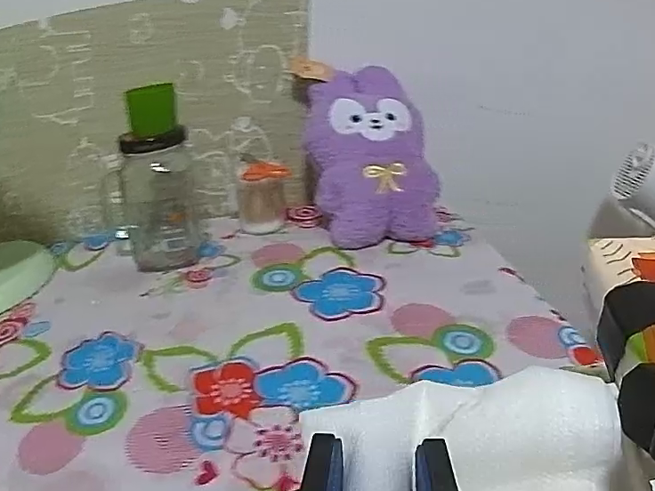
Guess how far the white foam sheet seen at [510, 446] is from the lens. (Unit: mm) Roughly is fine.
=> I'd say 120 mm.
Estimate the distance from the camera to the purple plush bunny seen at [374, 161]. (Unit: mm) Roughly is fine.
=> Close to 567 mm.
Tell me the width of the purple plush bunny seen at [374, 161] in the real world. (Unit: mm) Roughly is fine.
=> My estimate is 135 mm.
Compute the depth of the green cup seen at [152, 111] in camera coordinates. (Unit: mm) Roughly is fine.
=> Looks like 476 mm.
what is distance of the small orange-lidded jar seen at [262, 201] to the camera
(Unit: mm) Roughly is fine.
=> Close to 604 mm.
